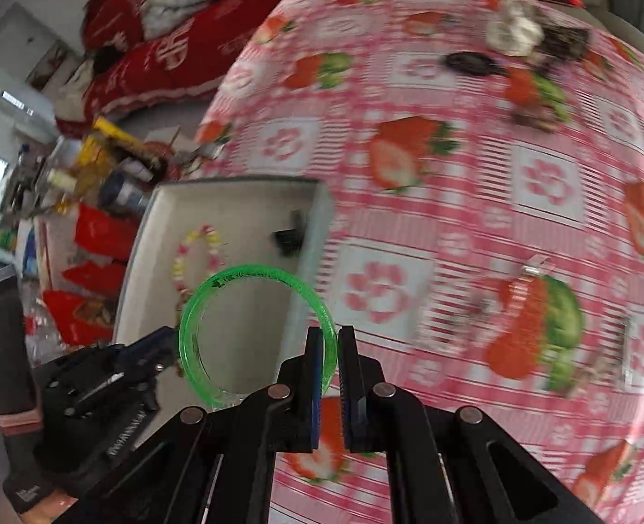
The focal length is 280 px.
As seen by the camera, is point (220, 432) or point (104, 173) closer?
point (220, 432)

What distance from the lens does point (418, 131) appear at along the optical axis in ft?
0.731

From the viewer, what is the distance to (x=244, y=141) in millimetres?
293

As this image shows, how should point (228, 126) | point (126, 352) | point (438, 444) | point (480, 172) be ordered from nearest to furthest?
point (438, 444) → point (126, 352) → point (480, 172) → point (228, 126)

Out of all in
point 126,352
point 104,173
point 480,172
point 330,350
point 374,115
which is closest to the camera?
point 330,350

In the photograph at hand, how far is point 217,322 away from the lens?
232mm

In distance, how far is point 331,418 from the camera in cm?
18.7

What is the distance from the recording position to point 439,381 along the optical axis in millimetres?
170

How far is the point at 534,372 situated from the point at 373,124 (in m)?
0.248

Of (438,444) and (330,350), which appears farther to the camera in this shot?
(330,350)

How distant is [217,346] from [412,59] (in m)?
0.359

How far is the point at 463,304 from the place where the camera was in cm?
17.8

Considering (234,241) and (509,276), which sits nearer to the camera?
(509,276)

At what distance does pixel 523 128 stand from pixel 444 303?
7.13 inches

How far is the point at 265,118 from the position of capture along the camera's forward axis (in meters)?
0.292

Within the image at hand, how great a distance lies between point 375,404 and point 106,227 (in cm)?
63.0

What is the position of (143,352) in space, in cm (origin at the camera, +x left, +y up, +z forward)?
(12.4, -6.2, 16.2)

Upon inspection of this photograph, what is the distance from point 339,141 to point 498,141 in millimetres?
147

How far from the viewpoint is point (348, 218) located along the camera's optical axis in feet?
0.732

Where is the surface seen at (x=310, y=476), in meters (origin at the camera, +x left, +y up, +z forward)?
(0.010, -0.171, 0.179)

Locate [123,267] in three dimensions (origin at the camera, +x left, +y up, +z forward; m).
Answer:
(0.405, -0.010, 0.474)

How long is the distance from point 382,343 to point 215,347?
0.140 m

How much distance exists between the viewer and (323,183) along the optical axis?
0.200 m
